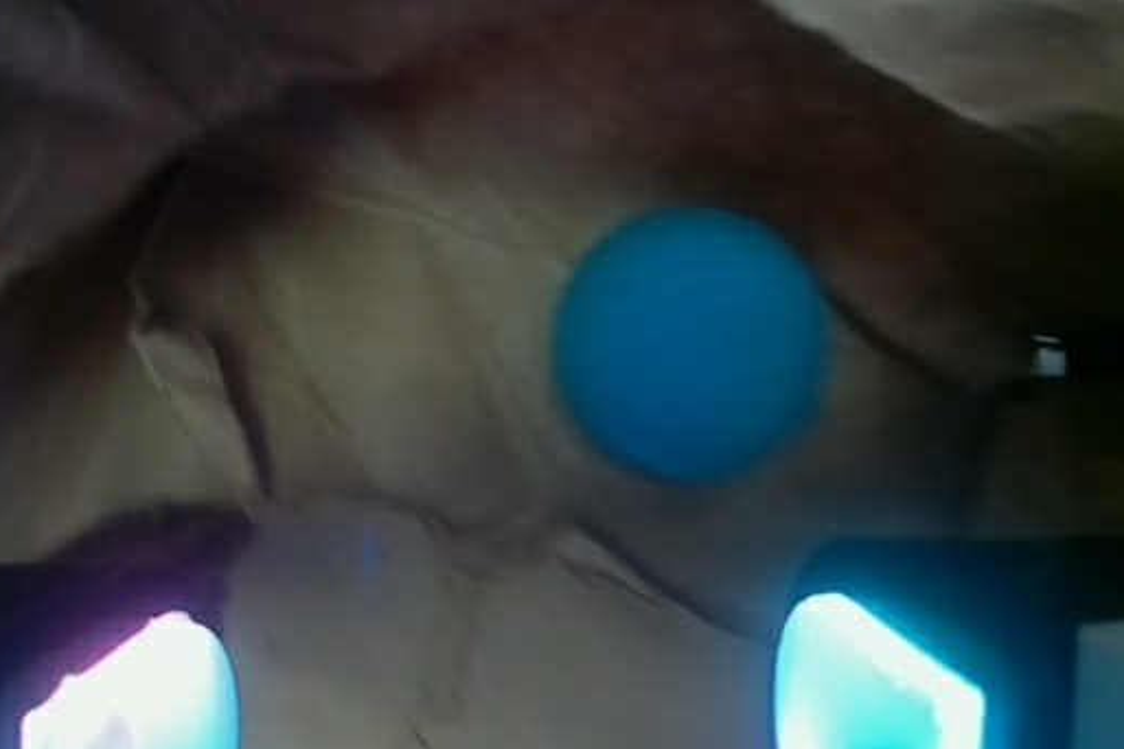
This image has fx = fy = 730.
Prompt: I'm curious how wide the blue ball is. [centimeters] Just the number.
Response: 4.0

Prompt: How far is the blue ball from me, looking through this camera? [centimeters] Just the number.
Response: 10.4

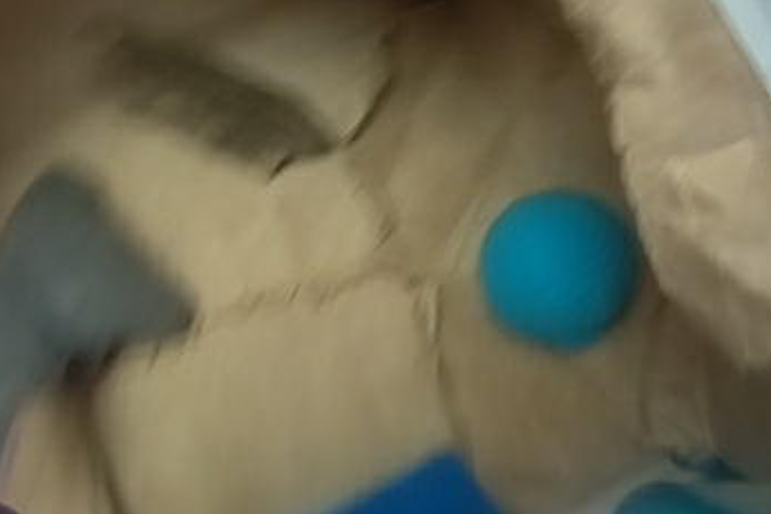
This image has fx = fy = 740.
Prompt: How far is the blue ball from me, looking through this camera? [centimeters] Just the number.
Response: 19.4

